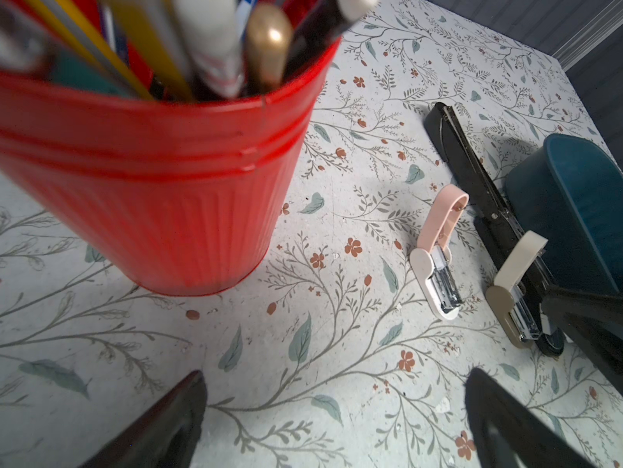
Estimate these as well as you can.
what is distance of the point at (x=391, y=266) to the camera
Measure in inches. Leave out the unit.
9.2
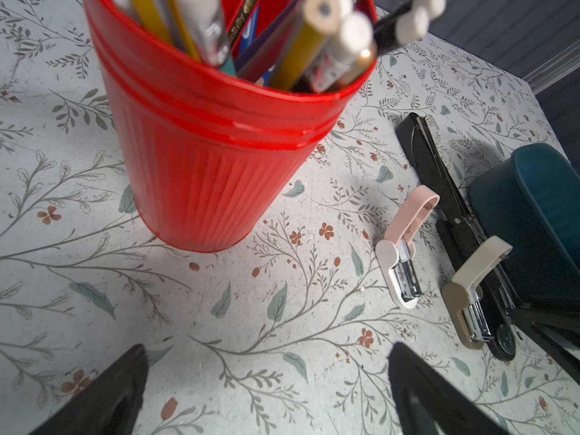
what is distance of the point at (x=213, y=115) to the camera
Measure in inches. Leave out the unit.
2.5
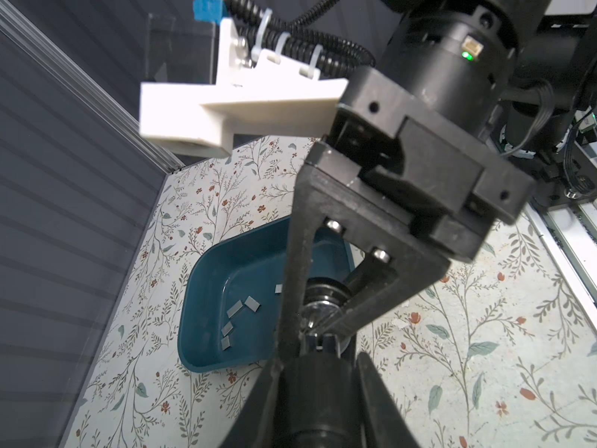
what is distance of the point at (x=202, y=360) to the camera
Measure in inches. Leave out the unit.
13.2
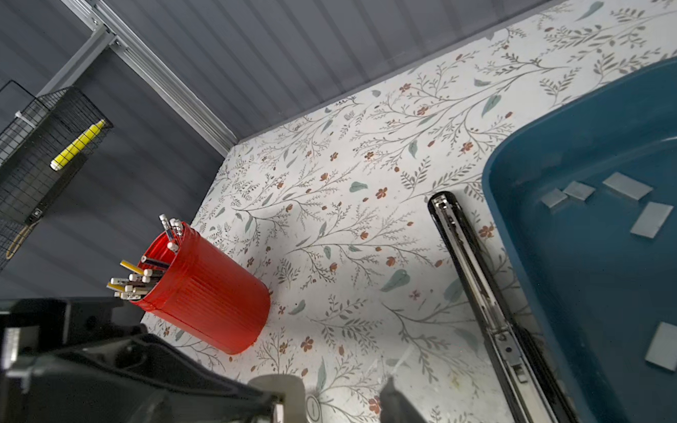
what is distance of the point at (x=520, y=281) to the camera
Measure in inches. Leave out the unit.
9.7
